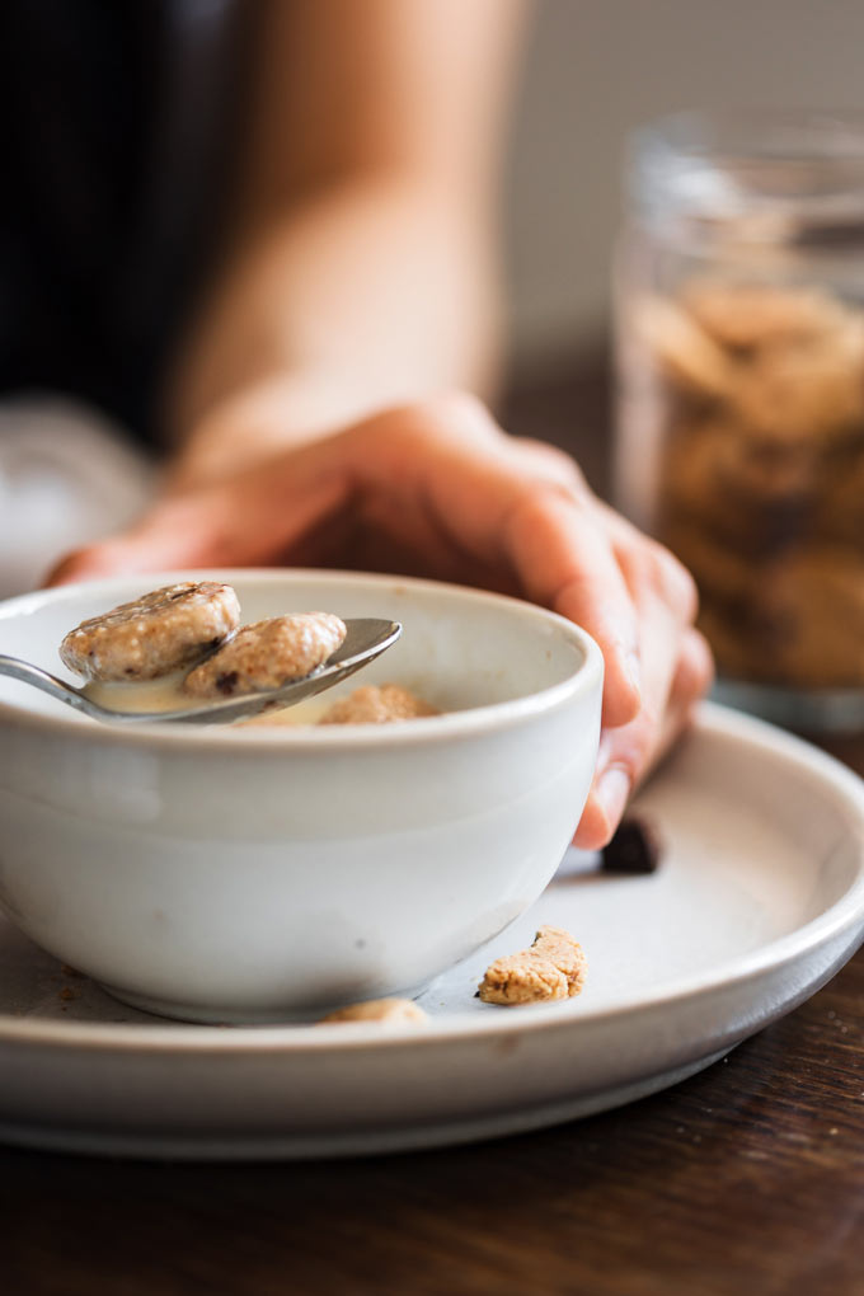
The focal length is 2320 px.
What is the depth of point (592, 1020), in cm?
33.1
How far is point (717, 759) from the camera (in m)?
0.471
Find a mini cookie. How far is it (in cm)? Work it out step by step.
Pixel: (153, 633)
Edge pixels: (64, 663), (239, 602)
Size in pixels = sqrt((239 - 64)**2 + (663 - 602)**2) = 185 px
Physical size ~ 3.0 cm
Distance = focal length * physical size / size in pixels = 2320 * 3.0 / 185 = 37.6 cm
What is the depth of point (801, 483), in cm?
53.7
